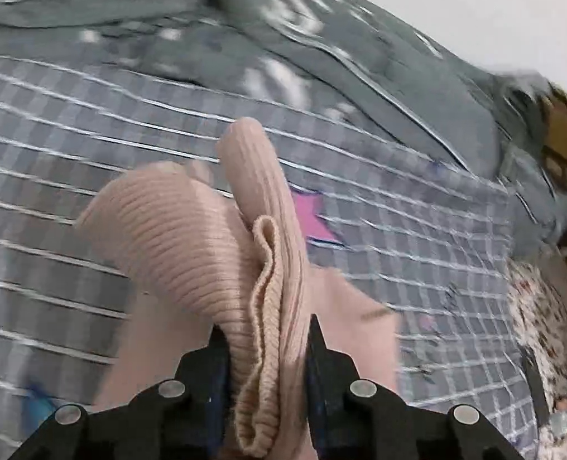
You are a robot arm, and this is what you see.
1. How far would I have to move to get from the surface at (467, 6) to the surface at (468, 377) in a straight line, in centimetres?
Measured point to point, the surface at (467, 6) and the surface at (468, 377) are 81.4 centimetres apart.
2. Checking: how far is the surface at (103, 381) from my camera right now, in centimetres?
The surface at (103, 381) is at a depth of 20.1 centimetres.
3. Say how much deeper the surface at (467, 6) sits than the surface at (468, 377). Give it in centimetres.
The camera's distance to the surface at (467, 6) is greater than its distance to the surface at (468, 377) by 27.5 centimetres.
